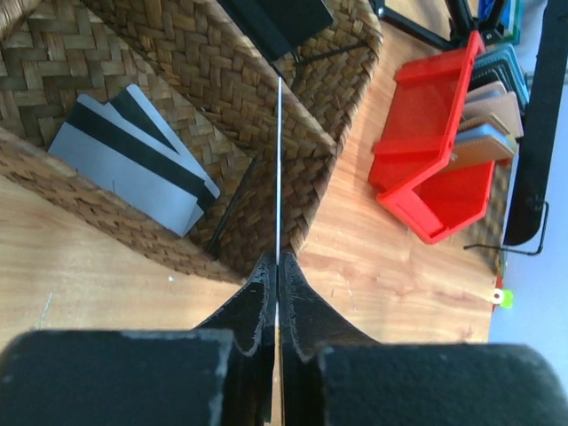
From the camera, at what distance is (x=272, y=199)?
0.24 meters

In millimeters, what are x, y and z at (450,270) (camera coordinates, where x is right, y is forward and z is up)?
(237, 545, -82)

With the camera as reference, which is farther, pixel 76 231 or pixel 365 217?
pixel 365 217

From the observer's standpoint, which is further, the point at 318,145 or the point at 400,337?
the point at 400,337

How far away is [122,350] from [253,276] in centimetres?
8.2

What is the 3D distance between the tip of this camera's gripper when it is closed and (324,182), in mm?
81

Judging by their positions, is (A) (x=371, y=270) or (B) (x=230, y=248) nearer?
(B) (x=230, y=248)

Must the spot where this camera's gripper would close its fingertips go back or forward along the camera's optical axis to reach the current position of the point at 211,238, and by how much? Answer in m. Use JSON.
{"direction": "forward", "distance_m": 0.106}

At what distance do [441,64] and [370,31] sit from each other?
6.33 inches

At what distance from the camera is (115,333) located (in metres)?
0.04

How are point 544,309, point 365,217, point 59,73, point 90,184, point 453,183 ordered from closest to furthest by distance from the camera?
point 90,184
point 59,73
point 365,217
point 453,183
point 544,309

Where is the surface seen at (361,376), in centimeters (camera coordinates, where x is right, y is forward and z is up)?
(0.7, 3.2, -1.4)

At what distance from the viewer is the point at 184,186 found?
9.40 inches

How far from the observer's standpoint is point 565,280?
2.190 feet

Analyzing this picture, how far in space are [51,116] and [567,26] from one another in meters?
0.64

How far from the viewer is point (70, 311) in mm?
200

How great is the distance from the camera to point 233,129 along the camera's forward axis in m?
0.25

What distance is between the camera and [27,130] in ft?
0.60

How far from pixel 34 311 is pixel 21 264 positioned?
0.02 m

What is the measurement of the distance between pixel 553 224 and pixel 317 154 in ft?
2.20

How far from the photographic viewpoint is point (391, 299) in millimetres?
433

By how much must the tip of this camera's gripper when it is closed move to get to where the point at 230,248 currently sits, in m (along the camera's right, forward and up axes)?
(-0.032, 0.093, -0.003)

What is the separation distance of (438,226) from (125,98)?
33.5 centimetres

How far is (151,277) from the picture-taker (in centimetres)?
23.1

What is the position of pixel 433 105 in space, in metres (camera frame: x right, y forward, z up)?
(0.143, 0.367, 0.103)

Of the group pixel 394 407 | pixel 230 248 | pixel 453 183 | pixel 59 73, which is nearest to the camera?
pixel 394 407

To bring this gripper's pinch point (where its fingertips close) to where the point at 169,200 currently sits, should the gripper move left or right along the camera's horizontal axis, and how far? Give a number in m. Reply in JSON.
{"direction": "left", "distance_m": 0.067}
